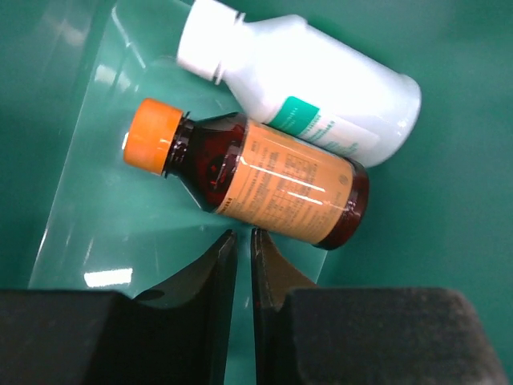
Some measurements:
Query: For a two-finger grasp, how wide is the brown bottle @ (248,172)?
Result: The brown bottle @ (248,172): about 36mm.
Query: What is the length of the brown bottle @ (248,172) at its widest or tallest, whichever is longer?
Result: around 91mm
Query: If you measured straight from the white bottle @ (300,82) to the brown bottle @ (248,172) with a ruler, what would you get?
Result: It's about 43mm.
